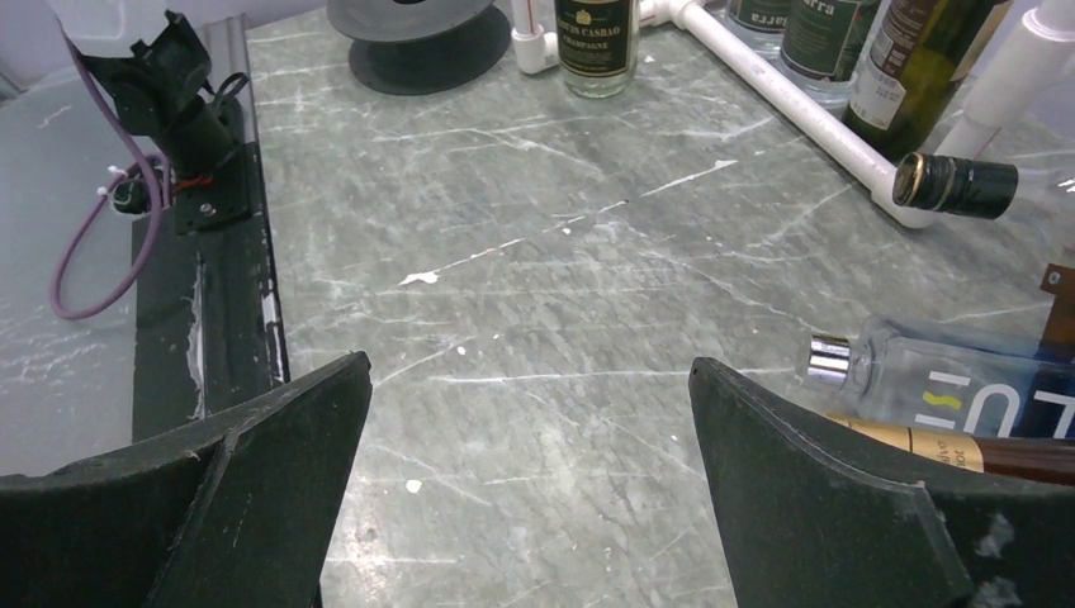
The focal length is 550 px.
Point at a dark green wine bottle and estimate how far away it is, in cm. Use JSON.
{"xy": [934, 34], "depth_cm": 39.8}
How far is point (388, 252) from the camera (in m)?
0.494
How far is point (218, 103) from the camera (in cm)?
61.7
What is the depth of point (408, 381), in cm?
42.2
